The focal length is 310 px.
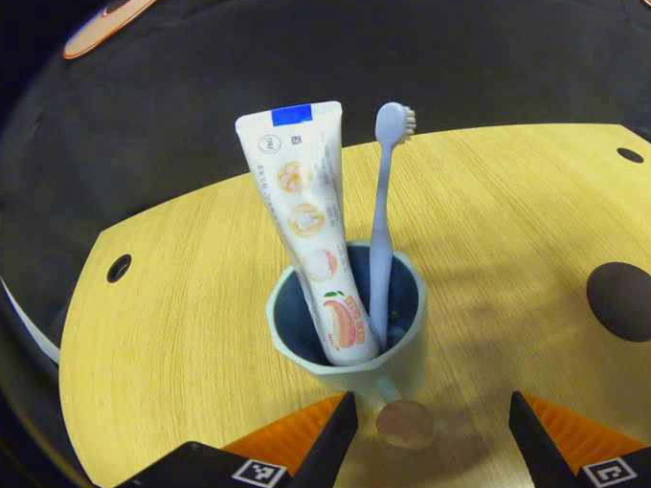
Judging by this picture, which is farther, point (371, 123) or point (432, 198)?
point (371, 123)

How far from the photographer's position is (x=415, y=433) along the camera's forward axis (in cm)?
10.0

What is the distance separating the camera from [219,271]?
347 millimetres

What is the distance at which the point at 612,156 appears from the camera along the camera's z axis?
1.122ft

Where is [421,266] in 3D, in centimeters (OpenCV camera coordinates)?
(9.1, 2.4, 27.9)

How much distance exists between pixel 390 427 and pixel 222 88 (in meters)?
0.442

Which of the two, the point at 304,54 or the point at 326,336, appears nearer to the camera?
the point at 326,336

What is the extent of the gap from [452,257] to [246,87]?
359 millimetres

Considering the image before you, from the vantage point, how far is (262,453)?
0.284 feet

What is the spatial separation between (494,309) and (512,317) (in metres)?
0.018

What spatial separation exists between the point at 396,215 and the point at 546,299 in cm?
19.2

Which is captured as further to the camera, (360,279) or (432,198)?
(432,198)

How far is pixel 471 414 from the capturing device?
0.551 ft

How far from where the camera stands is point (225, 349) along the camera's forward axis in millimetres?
268

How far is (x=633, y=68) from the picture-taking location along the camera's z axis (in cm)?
25.8

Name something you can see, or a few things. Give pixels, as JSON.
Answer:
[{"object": "cup", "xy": [348, 363]}]

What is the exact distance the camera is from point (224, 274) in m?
0.342

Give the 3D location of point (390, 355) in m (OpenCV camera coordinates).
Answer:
(0.026, 0.056, 0.126)
